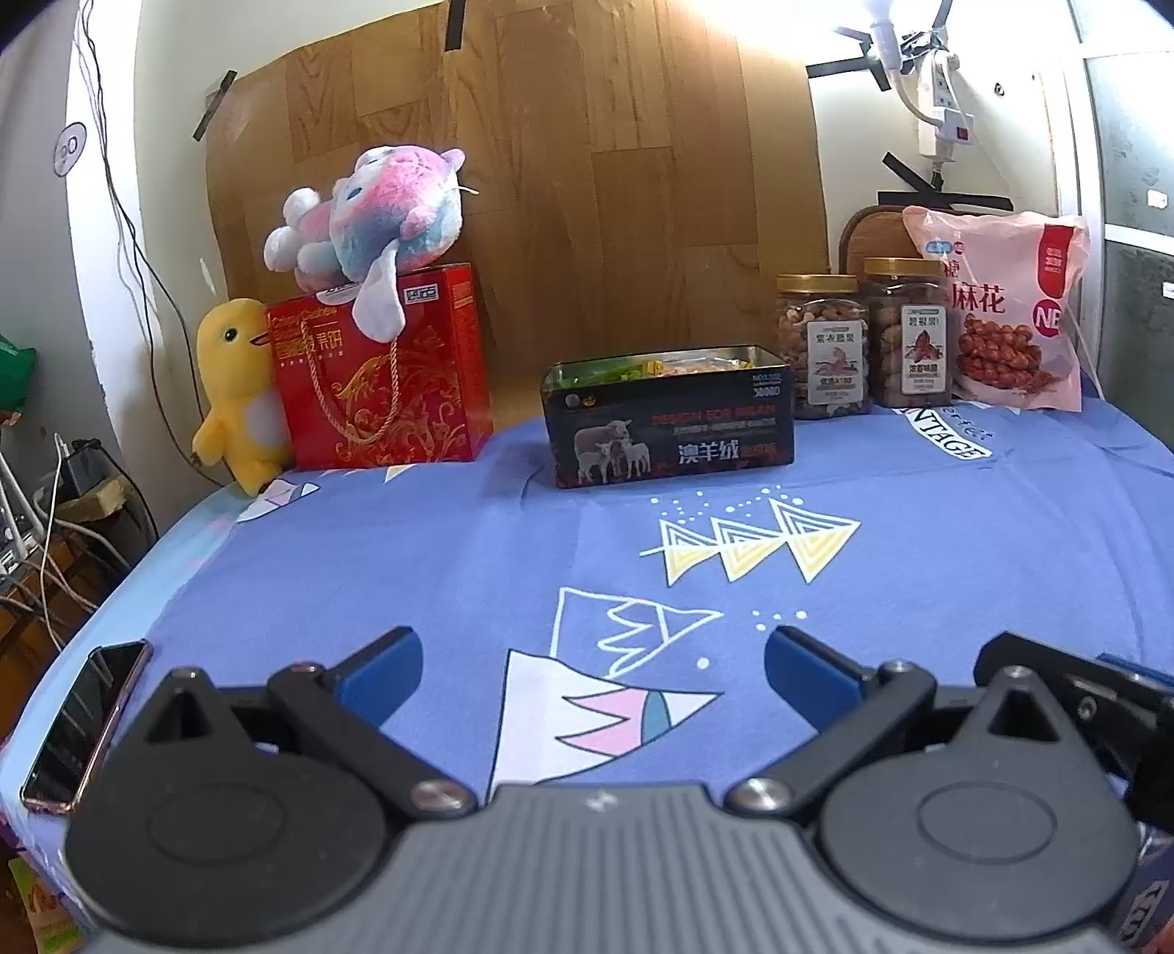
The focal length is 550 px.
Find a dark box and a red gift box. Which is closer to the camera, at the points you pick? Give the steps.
Dark box: at (706, 409), depth: about 42.1 cm
Red gift box: at (365, 402), depth: about 50.6 cm
Depths: 42.1 < 50.6
Closer to the camera: dark box
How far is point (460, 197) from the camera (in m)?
0.527
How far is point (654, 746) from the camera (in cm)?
21.7
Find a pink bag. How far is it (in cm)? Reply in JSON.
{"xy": [1012, 269], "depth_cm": 43.4}
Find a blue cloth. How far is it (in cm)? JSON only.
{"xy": [931, 534], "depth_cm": 31.8}
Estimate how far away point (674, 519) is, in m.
0.378
